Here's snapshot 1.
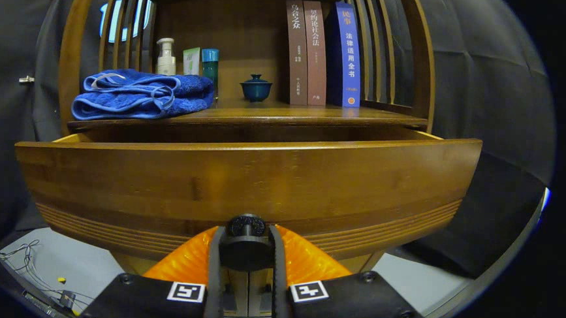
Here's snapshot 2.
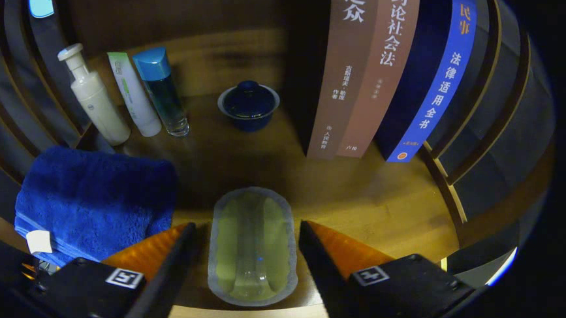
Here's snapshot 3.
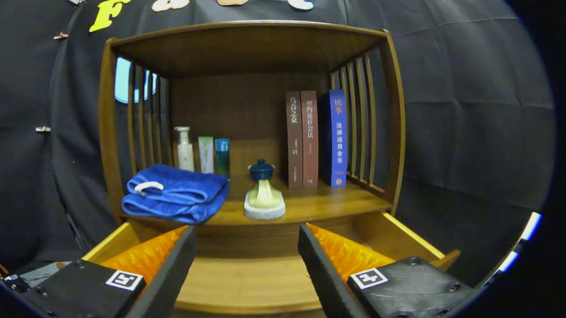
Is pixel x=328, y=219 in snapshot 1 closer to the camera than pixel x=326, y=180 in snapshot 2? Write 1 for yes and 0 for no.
1
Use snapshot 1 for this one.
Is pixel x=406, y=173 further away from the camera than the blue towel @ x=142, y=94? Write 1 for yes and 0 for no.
0
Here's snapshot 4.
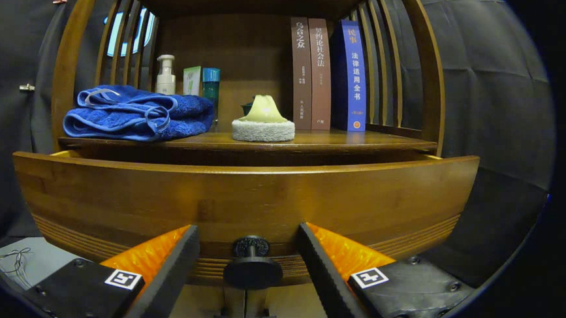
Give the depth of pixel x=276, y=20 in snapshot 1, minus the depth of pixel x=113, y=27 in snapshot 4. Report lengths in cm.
23.2
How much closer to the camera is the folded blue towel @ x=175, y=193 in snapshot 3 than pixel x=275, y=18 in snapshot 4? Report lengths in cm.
13.5
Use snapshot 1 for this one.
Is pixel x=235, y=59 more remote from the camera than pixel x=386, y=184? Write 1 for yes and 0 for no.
1
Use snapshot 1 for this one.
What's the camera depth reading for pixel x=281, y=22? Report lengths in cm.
47.2
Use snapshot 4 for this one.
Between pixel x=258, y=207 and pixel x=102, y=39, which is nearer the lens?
pixel x=258, y=207
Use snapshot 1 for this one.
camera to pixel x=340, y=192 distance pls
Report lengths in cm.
16.0
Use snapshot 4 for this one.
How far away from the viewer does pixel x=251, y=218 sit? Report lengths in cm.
14.1
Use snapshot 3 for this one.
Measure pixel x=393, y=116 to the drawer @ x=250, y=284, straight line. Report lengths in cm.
42.2
